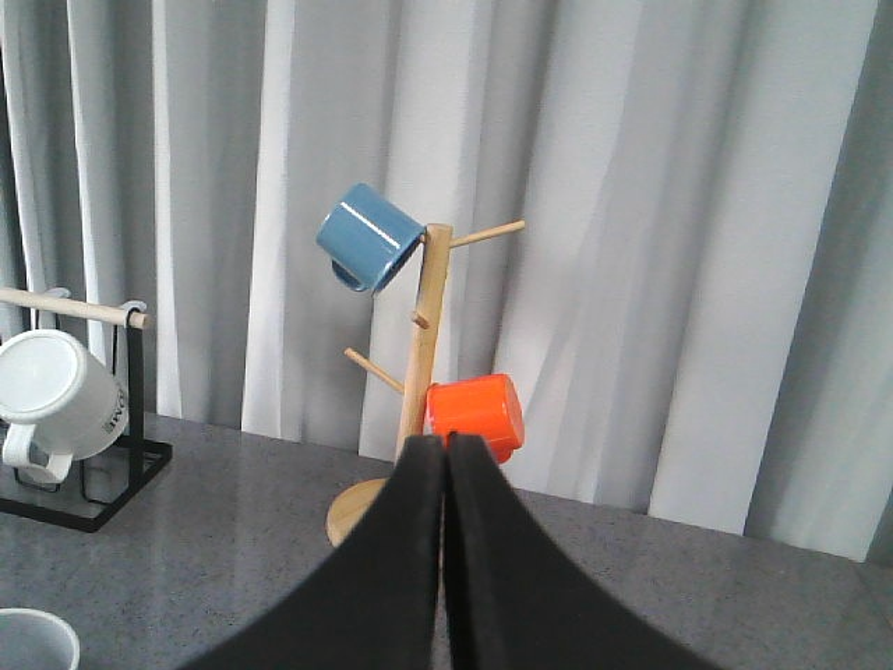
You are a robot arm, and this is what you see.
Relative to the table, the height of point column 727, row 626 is 0 cm.
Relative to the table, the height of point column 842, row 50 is 46 cm.
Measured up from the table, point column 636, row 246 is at 28 cm.
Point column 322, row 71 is 39 cm above the table.
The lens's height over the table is 40 cm.
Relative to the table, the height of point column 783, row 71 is 44 cm.
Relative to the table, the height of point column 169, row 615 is 0 cm.
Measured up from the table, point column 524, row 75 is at 41 cm.
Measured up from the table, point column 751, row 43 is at 46 cm.
